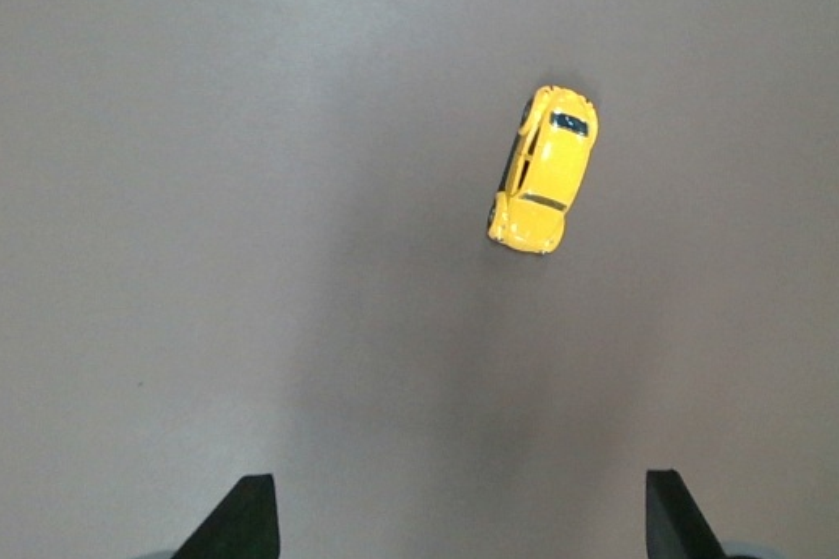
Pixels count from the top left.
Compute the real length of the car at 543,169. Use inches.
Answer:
about 4.2 inches
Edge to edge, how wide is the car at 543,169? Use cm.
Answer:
about 4.6 centimetres
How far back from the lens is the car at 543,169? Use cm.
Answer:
about 38.4 centimetres
